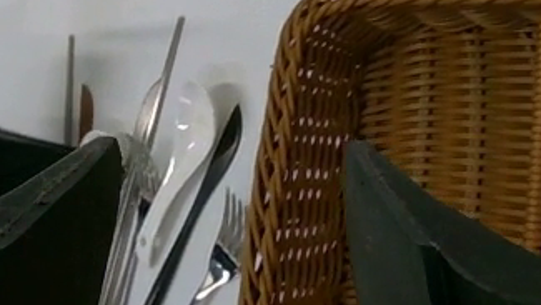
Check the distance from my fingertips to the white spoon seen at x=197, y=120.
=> 0.267 meters.
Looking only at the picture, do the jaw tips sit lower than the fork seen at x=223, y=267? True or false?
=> False.
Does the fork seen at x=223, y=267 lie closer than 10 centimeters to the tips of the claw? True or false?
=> False.
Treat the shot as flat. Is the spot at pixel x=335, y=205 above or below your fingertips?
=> Below.
